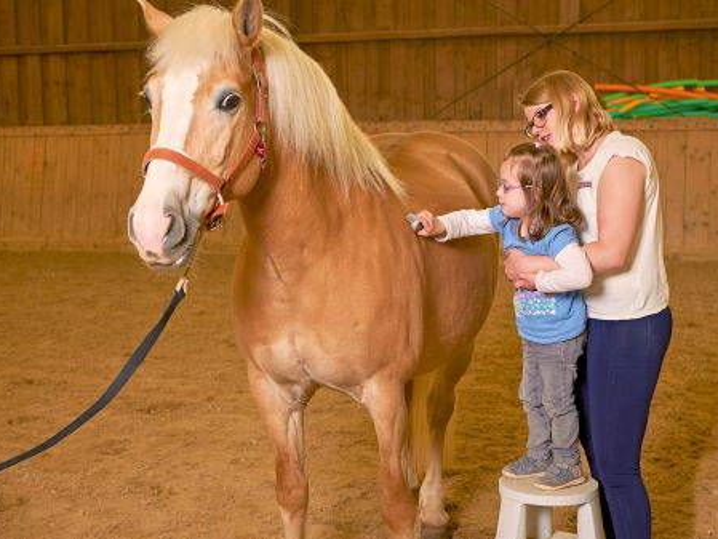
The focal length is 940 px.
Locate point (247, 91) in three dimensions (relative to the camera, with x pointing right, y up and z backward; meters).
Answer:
(-0.24, 0.38, -2.03)

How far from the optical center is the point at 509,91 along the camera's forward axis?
10.9 m

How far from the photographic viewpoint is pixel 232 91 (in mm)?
1961

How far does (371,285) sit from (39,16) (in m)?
11.2

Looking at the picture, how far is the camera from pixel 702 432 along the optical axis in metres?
3.94

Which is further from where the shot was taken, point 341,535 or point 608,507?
point 341,535

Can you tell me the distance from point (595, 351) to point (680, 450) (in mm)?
1710

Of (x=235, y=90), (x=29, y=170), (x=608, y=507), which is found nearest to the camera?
(x=235, y=90)

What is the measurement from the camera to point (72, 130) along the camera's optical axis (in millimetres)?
10050

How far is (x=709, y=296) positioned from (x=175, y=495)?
15.5ft

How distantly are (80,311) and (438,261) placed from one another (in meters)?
4.56

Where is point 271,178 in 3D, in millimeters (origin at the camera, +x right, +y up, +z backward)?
(-206, 214, -2196)

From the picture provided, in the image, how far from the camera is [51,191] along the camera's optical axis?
9951 mm

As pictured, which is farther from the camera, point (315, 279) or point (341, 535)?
point (341, 535)

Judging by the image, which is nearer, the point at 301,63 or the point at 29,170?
the point at 301,63

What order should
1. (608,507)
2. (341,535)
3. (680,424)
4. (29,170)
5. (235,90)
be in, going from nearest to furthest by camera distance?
(235,90) < (608,507) < (341,535) < (680,424) < (29,170)

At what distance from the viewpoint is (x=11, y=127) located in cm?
1119

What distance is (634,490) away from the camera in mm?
2288

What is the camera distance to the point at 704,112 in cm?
886

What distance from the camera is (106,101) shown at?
12037 mm

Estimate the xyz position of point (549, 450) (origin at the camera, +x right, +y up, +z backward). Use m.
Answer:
(0.47, -0.44, -2.29)

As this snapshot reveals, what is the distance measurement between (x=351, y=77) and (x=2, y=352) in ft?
22.4

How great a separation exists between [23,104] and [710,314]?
30.9 feet
